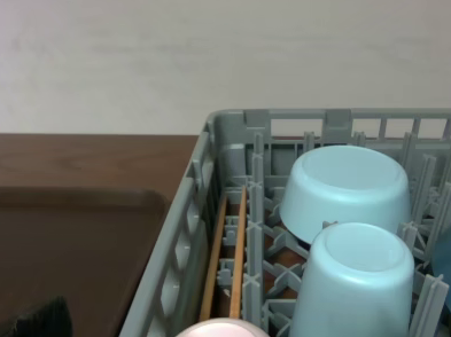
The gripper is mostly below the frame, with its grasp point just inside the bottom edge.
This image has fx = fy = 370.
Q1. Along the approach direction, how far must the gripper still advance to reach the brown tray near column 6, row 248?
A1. Estimated 9.3 inches.

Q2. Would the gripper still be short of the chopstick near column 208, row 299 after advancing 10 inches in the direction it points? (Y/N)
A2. N

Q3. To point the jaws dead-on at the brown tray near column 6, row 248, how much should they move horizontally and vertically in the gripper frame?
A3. You'd move 10.1 inches left and 5.4 inches down.

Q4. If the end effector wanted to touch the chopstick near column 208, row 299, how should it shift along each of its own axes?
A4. It's 1.7 inches left, 5.3 inches down and 6.4 inches forward in the gripper's frame.

